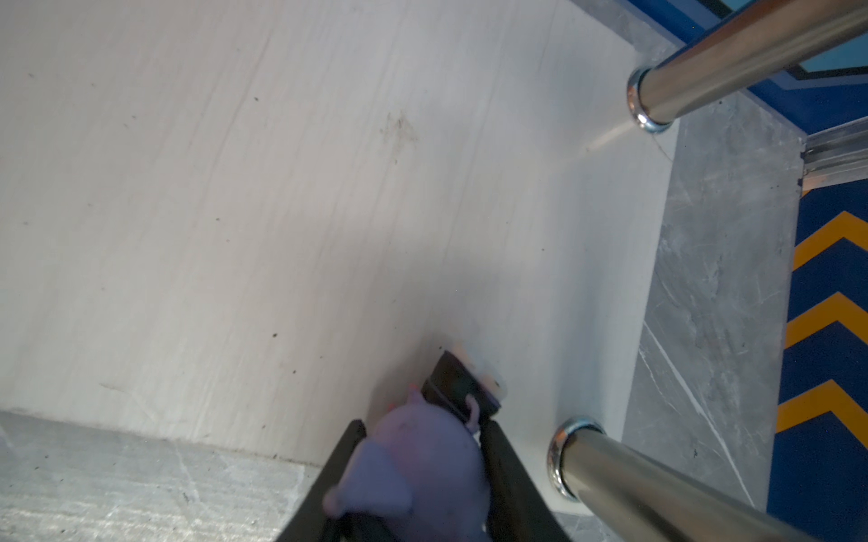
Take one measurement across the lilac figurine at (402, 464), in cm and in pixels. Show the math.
Actual size ≈ 3.3 cm
Endpoints: (347, 464), (483, 464)
Size in pixels = 483 − 347 = 136 px
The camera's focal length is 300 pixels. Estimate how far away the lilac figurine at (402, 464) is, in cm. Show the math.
Distance = focal length × actual size ÷ size in pixels = 300 × 3.3 ÷ 136 = 7.3 cm
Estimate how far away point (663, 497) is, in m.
0.088
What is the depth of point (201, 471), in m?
0.143
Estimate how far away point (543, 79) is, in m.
0.131
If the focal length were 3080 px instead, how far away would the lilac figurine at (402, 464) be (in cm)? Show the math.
Distance = focal length × actual size ÷ size in pixels = 3080 × 3.3 ÷ 136 = 74.7 cm
